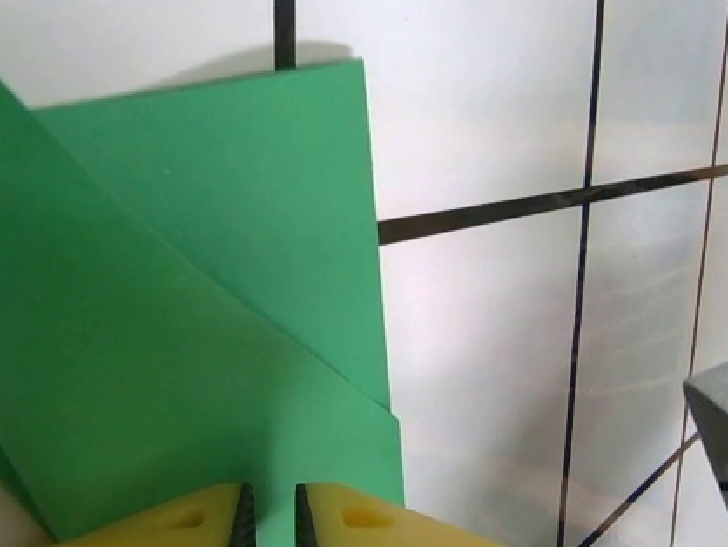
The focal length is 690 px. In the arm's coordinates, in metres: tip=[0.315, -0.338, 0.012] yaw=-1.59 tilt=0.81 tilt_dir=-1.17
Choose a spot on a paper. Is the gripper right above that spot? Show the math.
Paper: at (124, 288)
Where the gripper would land: (257, 504)
Error right in the image ≈ -0.021 m
Error up in the image ≈ 0.034 m
Image right, in the arm's axes = (cos(yaw), sin(yaw)) = (cos(-1.59), sin(-1.59)) = (-0.019, -1.000)
Image up, in the arm's axes = (-sin(yaw), cos(yaw)) = (1.000, -0.019)
Move = error right × image right + error up × image up = -0.021 × (-0.019, -1.000) + 0.034 × (1.000, -0.019) = (0.034, 0.020) m
Goal = tip + move = (0.315, -0.338) + (0.034, 0.020) = (0.349, -0.318) m
Length of the move = √(0.034² + 0.020²) = 0.039 m
Lined up (within 0.02 m)? 0.039 ≥ 0.02, so no
